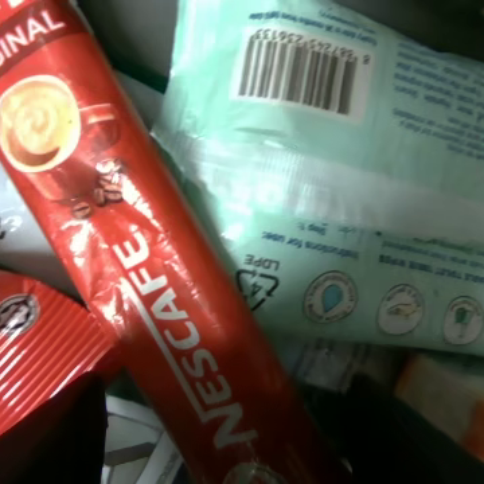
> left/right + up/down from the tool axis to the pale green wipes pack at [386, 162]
1 inch right / 2 inches up
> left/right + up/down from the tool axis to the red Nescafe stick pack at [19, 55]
1 inch left / 3 inches up
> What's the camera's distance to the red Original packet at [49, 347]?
3 inches
